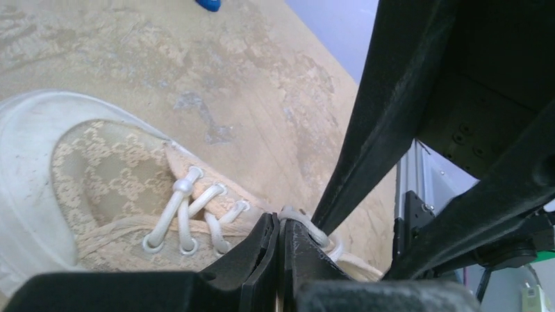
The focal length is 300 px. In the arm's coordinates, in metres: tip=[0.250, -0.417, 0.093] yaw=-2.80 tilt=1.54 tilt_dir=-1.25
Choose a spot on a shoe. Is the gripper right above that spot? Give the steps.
Shoe: pixel (117, 204)
Spot straight below the gripper: (283, 219)
Gap right in the image ≈ -0.067 m
Gap up in the image ≈ 0.004 m
Image right, in the arm's axes = (cos(yaw), sin(yaw)) = (cos(-2.80), sin(-2.80)) = (-0.942, -0.335)
Image up, in the arm's axes = (-sin(yaw), cos(yaw)) = (0.335, -0.942)
Move = gap right · image right + gap up · image up = -0.067 · (-0.942, -0.335) + 0.004 · (0.335, -0.942) = (0.064, 0.019) m
New position = tip + move = (0.250, -0.417) + (0.064, 0.019) = (0.314, -0.398) m
Distance to move = √(0.064² + 0.019²) = 0.067 m
Lined up (within 0.02 m)? 0.067 ≥ 0.02, so no
